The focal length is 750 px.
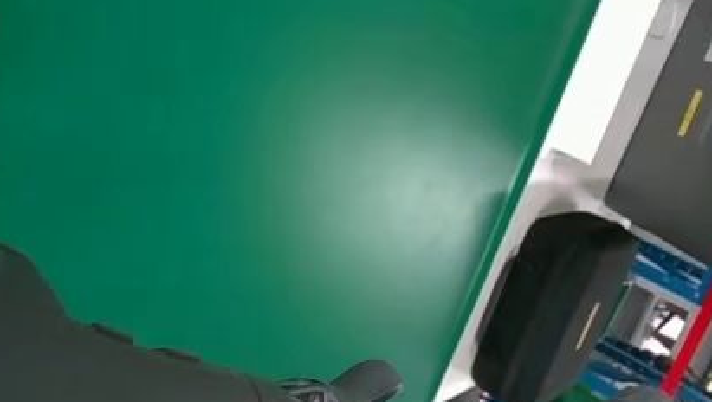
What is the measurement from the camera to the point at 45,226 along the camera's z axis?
412 millimetres

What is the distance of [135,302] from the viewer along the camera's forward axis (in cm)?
48.2

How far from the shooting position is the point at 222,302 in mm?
540

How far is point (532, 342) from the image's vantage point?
2.961 feet

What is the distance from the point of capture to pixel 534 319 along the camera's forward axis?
2.935ft

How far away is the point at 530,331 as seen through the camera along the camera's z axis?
2.947 feet
